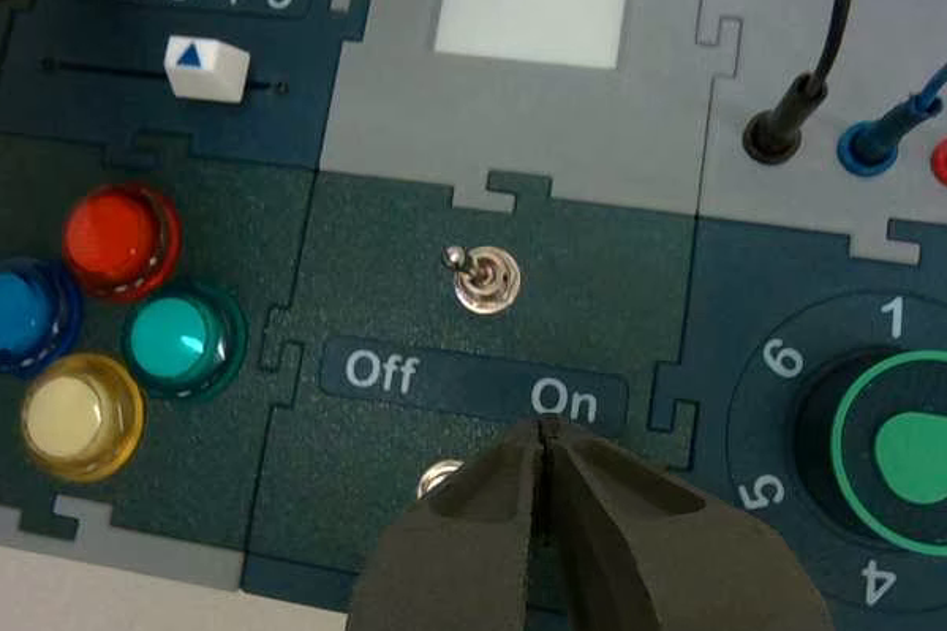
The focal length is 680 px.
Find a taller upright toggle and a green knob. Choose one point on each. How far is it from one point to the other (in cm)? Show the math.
Taller upright toggle: pixel (482, 279), depth: about 17.0 cm
Green knob: pixel (941, 453), depth: about 13.6 cm
Difference across the image: about 10.1 cm
Depth difference = 17.0 - 13.6 = 3.4 cm
Total distance = sqrt(difference across the image^2 + depth difference^2) = sqrt(10.1^2 + 3.4^2) = 10.7 cm
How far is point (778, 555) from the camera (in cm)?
7.7
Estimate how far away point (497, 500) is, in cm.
9.4
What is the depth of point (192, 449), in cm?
17.3
